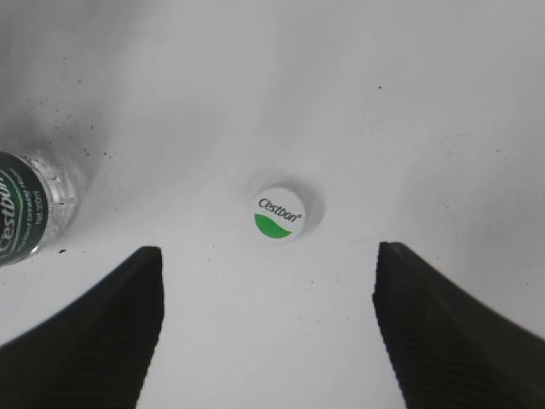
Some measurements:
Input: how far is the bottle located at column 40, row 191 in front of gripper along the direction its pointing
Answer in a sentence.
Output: The bottle located at column 40, row 191 lies ahead of the gripper tips, along the gripper axis, by 9.1 cm.
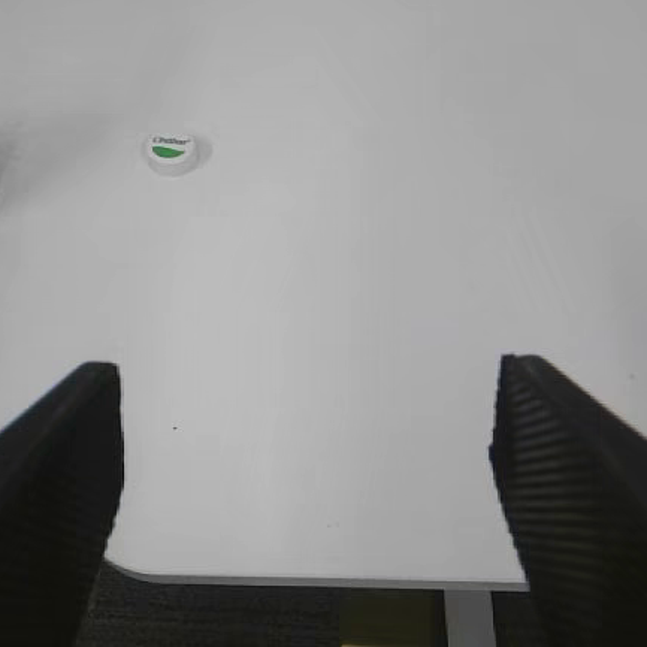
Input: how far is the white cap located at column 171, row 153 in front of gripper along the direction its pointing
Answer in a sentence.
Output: The white cap located at column 171, row 153 lies ahead of the gripper tips, along the gripper axis, by 33.8 cm.
